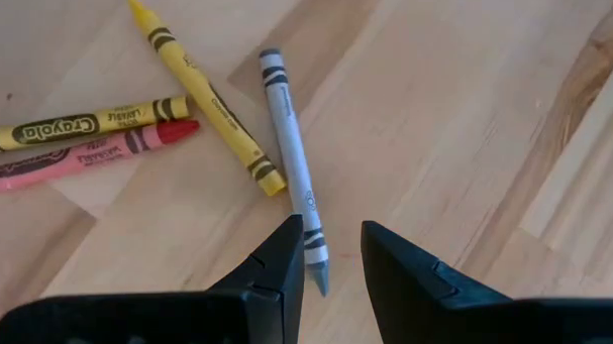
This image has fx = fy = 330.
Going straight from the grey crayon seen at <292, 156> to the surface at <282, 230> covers 3.6 cm.
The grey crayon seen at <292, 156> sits 12.1 cm from the camera.
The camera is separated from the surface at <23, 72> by 12.5 cm.
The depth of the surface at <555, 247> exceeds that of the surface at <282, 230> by 3.4 cm.
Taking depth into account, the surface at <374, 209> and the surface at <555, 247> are 7.4 cm apart.
